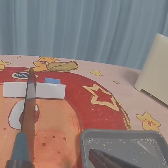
further back: pixel <22, 4> or pixel <89, 130> = Pixel <22, 4>
depth reading for pixel <74, 60> = 0.43 m
pixel <94, 152> distance from pixel <63, 63> = 0.32 m
farther item, pixel <68, 150> vs pixel <63, 63> = Pixel <63, 63>
